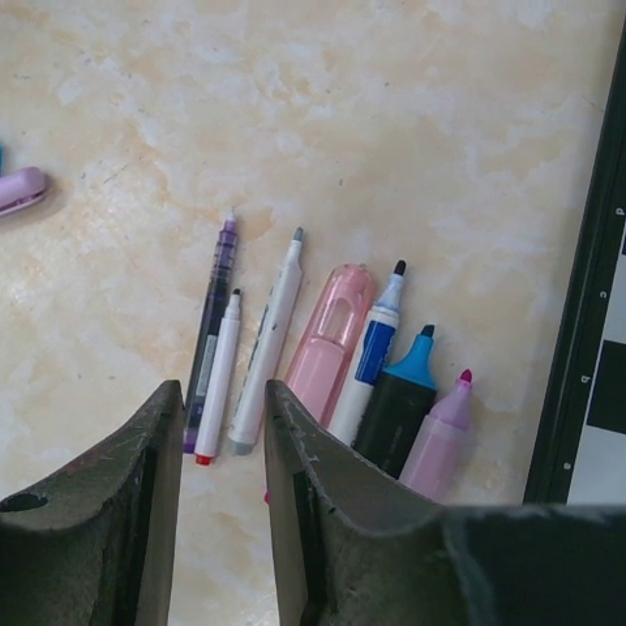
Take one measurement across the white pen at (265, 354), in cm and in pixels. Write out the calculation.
Physical size ≈ 11.2 cm
Edge pixels: (237, 454), (301, 228)
Size in the image = √((301 − 237)² + (454 − 228)²) = 235 px
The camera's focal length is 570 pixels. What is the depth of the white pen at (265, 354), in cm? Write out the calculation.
Distance from the camera = focal length × physical size ÷ size in the image = 570 × 11.2 ÷ 235 = 27.2 cm
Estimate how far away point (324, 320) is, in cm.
26.2
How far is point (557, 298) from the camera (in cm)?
25.1
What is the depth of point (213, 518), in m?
0.273
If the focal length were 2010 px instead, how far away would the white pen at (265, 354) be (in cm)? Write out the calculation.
Distance from the camera = focal length × physical size ÷ size in the image = 2010 × 11.2 ÷ 235 = 95.8 cm
